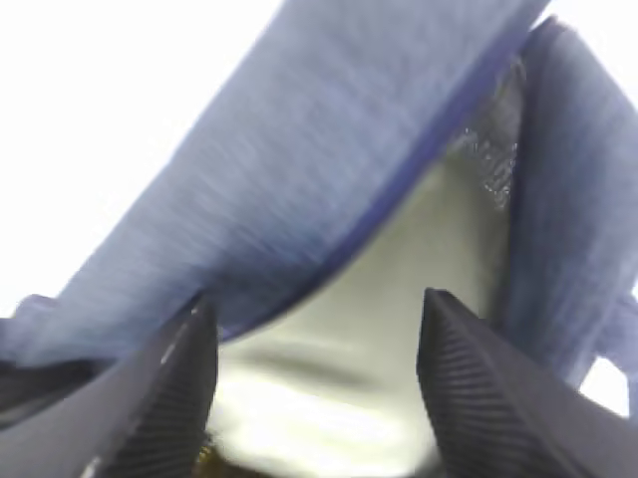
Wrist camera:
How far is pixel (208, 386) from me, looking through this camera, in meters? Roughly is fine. Approximately 0.11 meters
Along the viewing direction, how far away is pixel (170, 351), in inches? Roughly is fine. Approximately 4 inches
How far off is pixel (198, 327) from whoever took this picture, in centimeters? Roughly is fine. Approximately 10 centimeters
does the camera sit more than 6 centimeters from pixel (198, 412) Yes
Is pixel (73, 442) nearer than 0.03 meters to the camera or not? No
